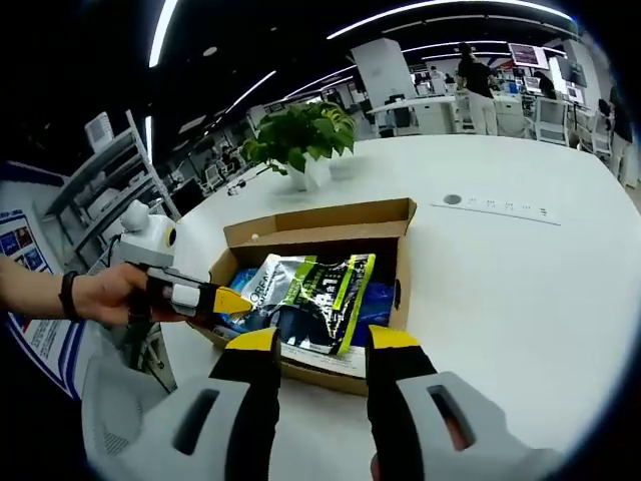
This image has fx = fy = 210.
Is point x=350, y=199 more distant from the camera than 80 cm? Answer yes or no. no
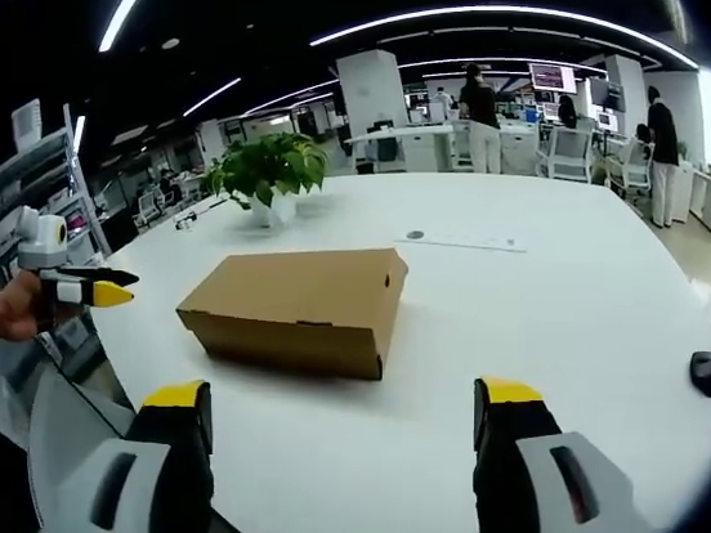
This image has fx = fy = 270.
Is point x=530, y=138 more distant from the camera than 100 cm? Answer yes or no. yes
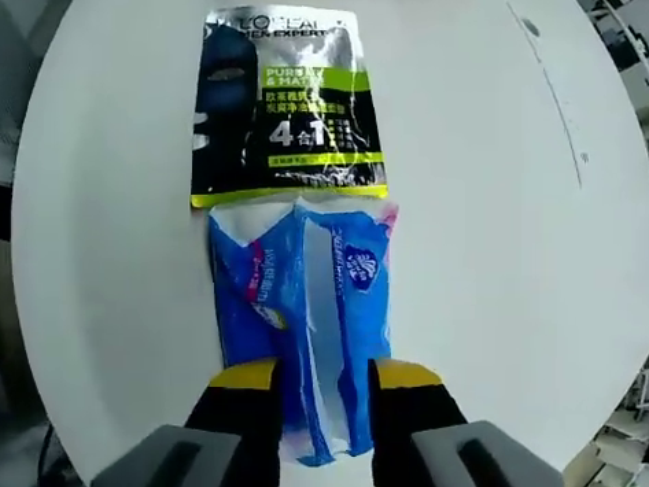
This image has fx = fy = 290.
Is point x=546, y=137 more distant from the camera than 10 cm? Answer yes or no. yes
